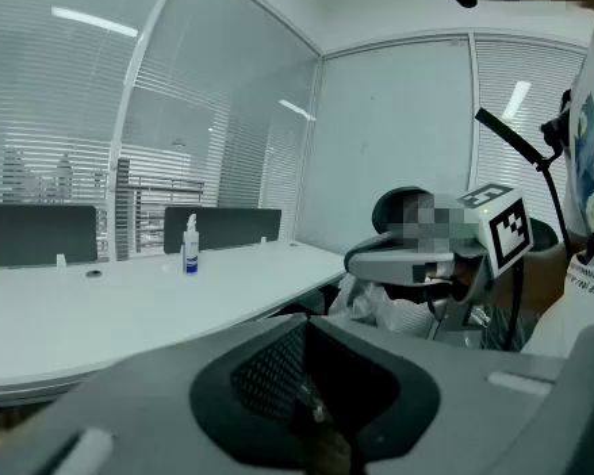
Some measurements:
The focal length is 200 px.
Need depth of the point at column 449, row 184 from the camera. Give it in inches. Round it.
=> about 39 inches
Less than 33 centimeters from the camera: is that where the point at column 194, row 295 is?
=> no
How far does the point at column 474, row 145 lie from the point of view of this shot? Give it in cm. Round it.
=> about 87 centimeters
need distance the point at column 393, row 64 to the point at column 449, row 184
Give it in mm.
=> about 953 millimeters
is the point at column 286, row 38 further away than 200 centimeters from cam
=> no
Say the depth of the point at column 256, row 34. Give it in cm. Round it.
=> about 95 centimeters
